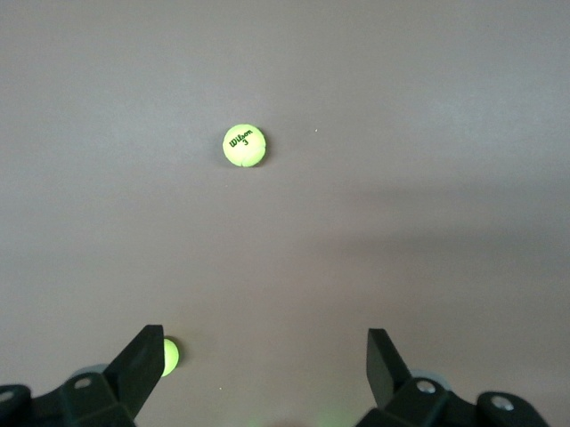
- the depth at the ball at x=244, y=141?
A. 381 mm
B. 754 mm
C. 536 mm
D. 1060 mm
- C.
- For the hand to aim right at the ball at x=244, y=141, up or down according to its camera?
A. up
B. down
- A.
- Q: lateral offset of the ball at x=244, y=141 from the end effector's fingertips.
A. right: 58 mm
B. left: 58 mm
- B.
